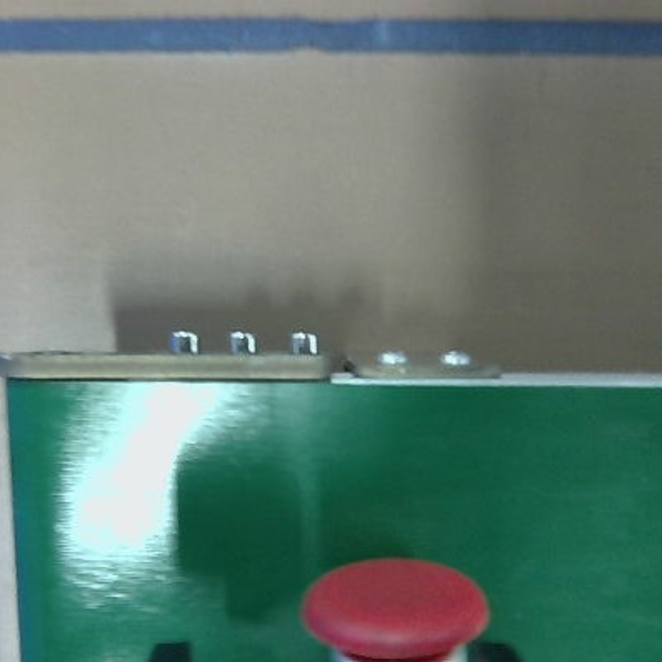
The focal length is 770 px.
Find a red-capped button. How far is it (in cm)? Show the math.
Position in the image: (381, 609)
Edges: (302, 612), (487, 612)
Size in pixels = 487 - 302 = 185 px
Actual size ≈ 4.0 cm
Distance = focal length * actual size / size in pixels = 770 * 4.0 / 185 = 16.6 cm
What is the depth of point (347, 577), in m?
0.18
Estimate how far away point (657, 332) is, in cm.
24.2
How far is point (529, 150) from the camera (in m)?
0.24
